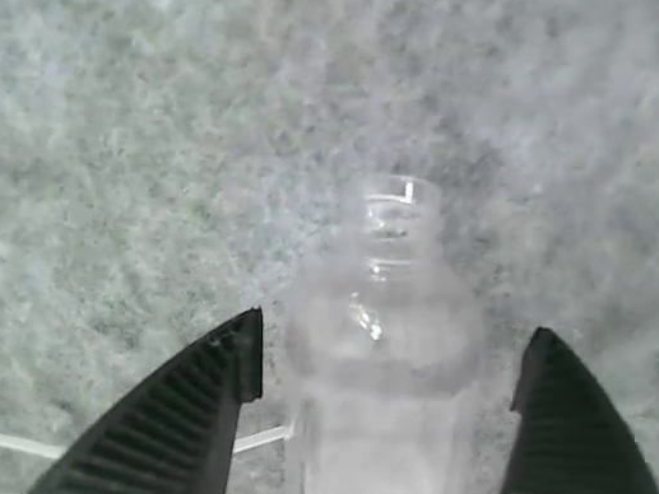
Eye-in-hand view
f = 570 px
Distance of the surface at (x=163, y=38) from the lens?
12.4 centimeters
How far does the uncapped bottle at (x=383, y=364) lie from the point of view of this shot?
15.6 centimeters
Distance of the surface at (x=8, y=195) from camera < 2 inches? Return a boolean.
False
